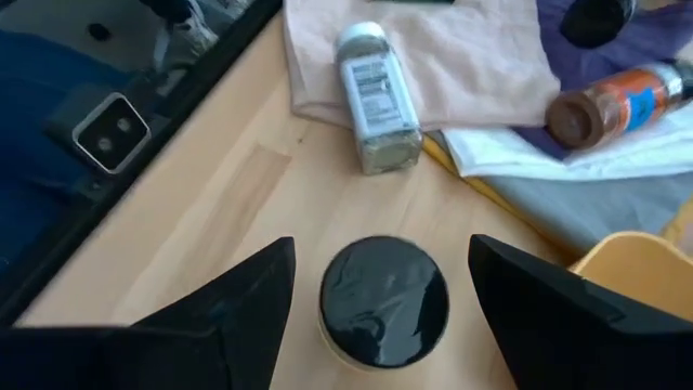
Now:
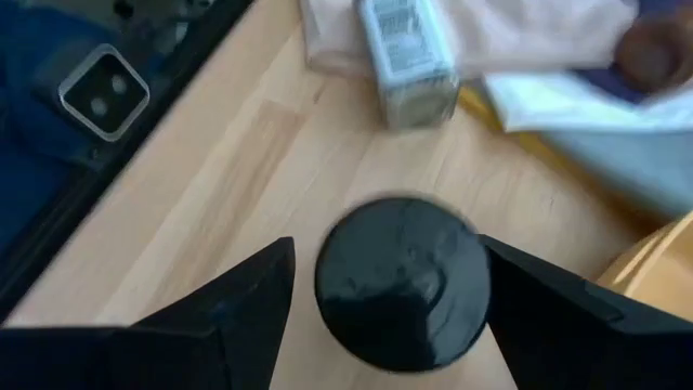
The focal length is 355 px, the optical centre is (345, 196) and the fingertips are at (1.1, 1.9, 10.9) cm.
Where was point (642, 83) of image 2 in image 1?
[566, 143]
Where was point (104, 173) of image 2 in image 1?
[103, 204]
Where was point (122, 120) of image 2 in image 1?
[124, 157]
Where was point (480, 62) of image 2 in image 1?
[439, 119]
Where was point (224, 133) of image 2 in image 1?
[217, 170]
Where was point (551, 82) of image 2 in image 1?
[497, 137]
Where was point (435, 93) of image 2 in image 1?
[403, 145]
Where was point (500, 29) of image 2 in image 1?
[456, 92]
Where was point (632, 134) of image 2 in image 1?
[560, 182]
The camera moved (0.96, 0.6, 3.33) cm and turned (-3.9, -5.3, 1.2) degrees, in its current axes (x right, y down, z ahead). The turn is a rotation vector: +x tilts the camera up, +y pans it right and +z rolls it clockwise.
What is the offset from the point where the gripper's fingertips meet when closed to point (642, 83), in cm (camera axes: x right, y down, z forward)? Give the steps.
In image 1: (566, 143)
Lens distortion: small
Without the rotation = (566, 143) rotated by (3.9, 5.3, -1.2) degrees = (616, 108)
Disparity in x = 616 - 642 = -26 px
Pixels from centre = 616 - 345 = 271 px
Depth = (focal length · move right - pixels from centre · move ahead) / disparity = (355 · 0.96 - 271 · 3.33) / (-26) = (340.8 - 902.43) / (-26) = -561.63 / (-26) = 21.6 cm
Right of the camera ≈ 18.3 cm
Down from the camera ≈ -6.9 cm
Offset = (right, down, depth) - fingertips = (18.3, -6.9, 21.6) - (1.1, 1.9, 10.9) = (17.2, -8.8, 10.7) cm
Would the fingertips close on that exact spot? no
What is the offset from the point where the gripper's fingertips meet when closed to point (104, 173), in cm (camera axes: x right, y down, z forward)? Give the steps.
In image 1: (103, 204)
Lens distortion: small
Without the rotation = (103, 204) rotated by (3.9, 5.3, -1.2) degrees = (148, 184)
Disparity in x = 148 - 104 = 44 px
Pixels from centre = 148 - 345 = -197 px
Depth = (focal length · move right - pixels from centre · move ahead) / disparity = (355 · 0.96 - (-197) · 3.33) / 44 = (340.8 - (-656.01)) / 44 = 996.81 / 44 = 22.7 cm
Right of the camera ≈ -15.6 cm
Down from the camera ≈ -1.4 cm
Offset = (right, down, depth) - fingertips = (-15.6, -1.4, 22.7) - (1.1, 1.9, 10.9) = (-16.7, -3.3, 11.8) cm
Would the fingertips close on that exact spot? no
